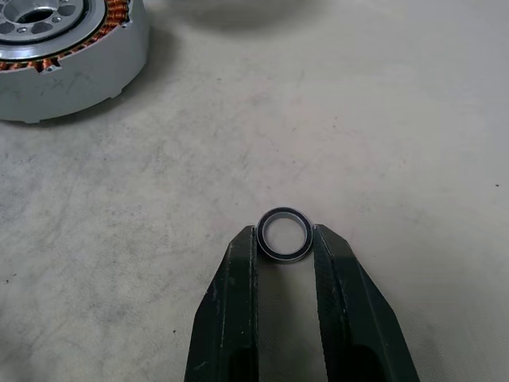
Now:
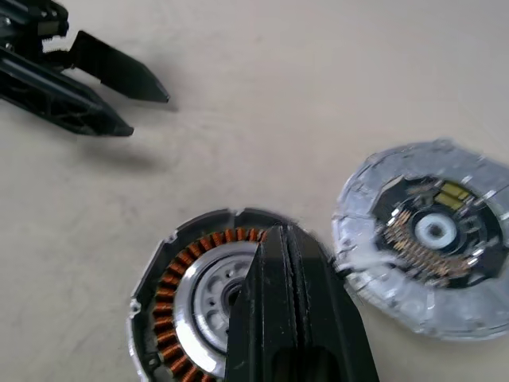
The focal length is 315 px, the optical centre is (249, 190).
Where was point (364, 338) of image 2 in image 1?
on the gripper
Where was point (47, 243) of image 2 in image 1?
out of view
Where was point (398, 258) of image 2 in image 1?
out of view
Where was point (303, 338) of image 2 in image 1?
on the gripper
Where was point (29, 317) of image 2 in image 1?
out of view
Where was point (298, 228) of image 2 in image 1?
on the gripper
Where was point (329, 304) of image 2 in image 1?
on the gripper
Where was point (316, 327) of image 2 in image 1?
on the gripper
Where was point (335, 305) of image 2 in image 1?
on the gripper
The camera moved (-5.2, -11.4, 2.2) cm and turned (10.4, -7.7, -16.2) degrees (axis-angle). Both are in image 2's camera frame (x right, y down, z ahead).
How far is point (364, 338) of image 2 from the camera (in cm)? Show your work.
In image 1: it moves with the camera, so can't triangulate
Depth ≈ 6.2 cm
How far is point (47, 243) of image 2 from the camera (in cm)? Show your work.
In image 1: out of view, so can't triangulate
Depth ≈ 17.2 cm
